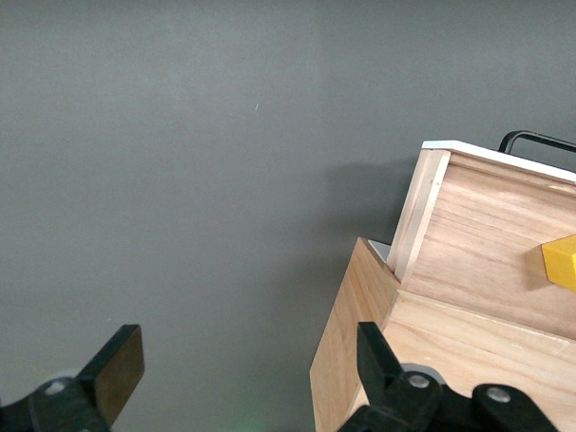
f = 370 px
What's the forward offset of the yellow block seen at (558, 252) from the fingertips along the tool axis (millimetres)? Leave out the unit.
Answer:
255
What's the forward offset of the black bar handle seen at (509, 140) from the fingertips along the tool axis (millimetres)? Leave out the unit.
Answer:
246
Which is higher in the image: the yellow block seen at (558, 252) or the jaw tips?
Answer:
The yellow block seen at (558, 252)
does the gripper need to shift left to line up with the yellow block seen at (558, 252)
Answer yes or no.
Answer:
No
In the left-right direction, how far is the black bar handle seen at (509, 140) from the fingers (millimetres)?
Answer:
right 266
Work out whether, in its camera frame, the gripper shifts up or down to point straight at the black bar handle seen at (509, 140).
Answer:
up
